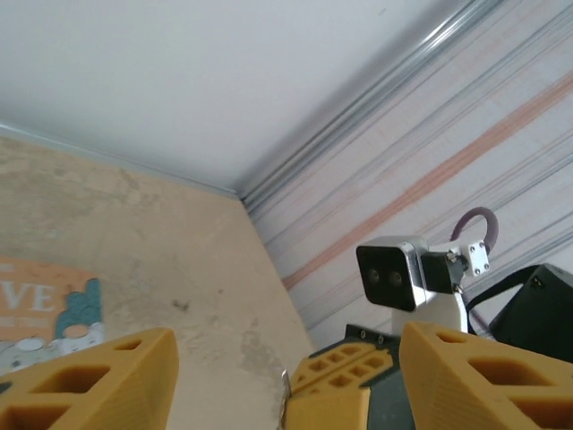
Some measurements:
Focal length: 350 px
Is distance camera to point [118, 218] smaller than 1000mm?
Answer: Yes.
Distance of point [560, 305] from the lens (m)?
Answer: Point [560, 305] sits about 0.188m away.
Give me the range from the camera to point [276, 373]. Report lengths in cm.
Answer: About 59.7cm.
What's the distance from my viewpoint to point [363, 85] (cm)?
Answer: About 85.6cm.
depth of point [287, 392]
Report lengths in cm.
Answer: Roughly 16.3cm.
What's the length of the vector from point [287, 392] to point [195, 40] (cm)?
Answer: Looks like 57.6cm.
